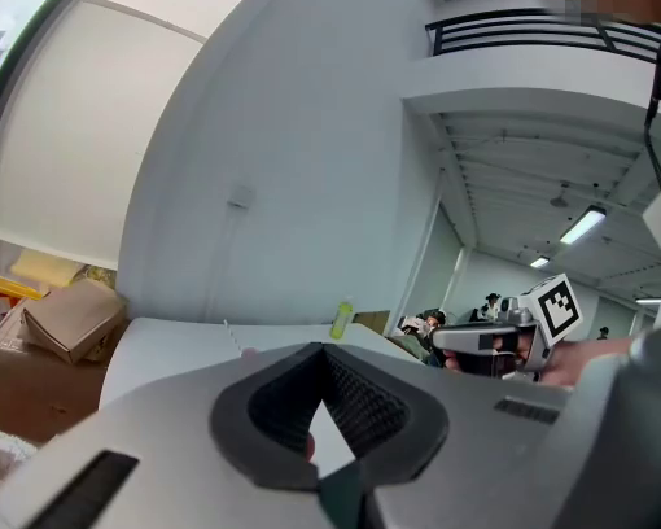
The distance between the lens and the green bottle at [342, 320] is 88.8 cm.
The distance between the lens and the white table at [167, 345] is 44.7 cm.
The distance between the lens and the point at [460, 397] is 4.9 cm.
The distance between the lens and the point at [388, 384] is 6.3 cm.
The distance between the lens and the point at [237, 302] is 79.7 cm.
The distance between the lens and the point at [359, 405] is 7.1 cm.
